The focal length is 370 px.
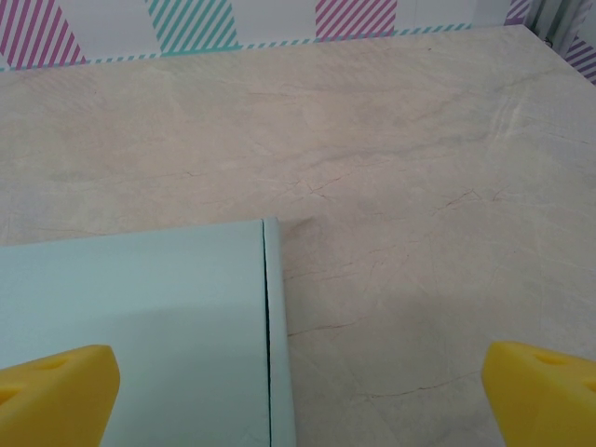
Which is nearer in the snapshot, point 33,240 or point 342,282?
point 342,282

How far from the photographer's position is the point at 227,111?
0.30 m

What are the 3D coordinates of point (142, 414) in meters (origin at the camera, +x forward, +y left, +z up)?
(0.114, 0.048, -0.060)

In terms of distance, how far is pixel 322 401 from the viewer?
0.501ft

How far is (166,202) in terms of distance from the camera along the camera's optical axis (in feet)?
0.78

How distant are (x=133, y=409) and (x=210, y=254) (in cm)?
6.2

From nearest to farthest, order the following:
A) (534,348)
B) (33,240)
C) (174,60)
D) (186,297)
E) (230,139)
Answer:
(534,348), (186,297), (33,240), (230,139), (174,60)

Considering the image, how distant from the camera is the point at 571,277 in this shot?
18.3 cm

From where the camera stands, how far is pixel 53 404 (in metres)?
0.07

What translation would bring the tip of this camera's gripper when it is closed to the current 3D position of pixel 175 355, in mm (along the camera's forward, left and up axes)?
(33, 42, -10)

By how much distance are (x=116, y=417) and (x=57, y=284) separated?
6.5 centimetres

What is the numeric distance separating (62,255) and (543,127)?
313mm

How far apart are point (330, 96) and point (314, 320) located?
8.09 inches

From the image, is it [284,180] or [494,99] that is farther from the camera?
[494,99]

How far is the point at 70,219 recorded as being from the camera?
234 millimetres

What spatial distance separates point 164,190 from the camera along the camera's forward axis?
245 mm

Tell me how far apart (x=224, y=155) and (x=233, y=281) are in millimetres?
145

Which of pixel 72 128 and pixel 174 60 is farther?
pixel 174 60

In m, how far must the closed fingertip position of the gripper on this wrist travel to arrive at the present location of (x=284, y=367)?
0.03

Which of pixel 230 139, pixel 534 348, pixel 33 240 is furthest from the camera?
pixel 230 139

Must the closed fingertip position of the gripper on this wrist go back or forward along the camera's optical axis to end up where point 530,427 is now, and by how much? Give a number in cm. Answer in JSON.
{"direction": "back", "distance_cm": 1.7}

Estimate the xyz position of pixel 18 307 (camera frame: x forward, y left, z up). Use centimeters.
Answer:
(14.3, 10.9, -3.3)

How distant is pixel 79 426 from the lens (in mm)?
79

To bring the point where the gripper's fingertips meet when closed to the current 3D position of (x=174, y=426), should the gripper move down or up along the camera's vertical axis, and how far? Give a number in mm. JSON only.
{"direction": "down", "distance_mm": 27}

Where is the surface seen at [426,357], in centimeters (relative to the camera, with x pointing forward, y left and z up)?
(16.2, -5.9, -5.9)

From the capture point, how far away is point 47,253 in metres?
0.16
